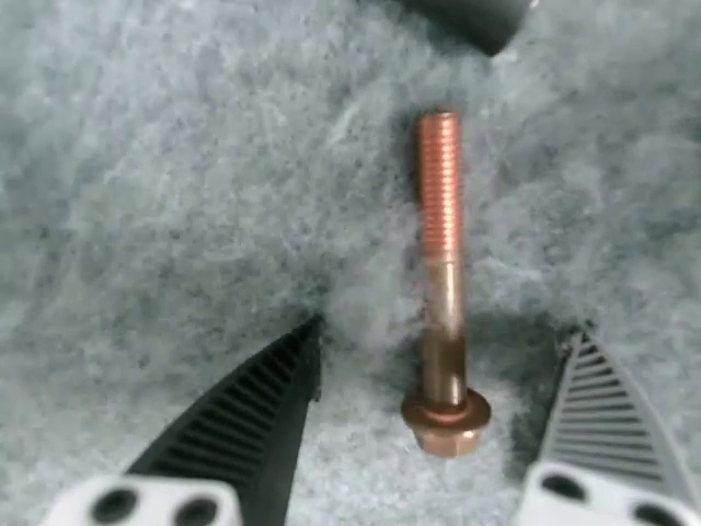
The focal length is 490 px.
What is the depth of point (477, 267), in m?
0.108
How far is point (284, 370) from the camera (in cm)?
10.4
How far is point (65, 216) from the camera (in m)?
0.108
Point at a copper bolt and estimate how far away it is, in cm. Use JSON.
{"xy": [440, 287], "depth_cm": 10.3}
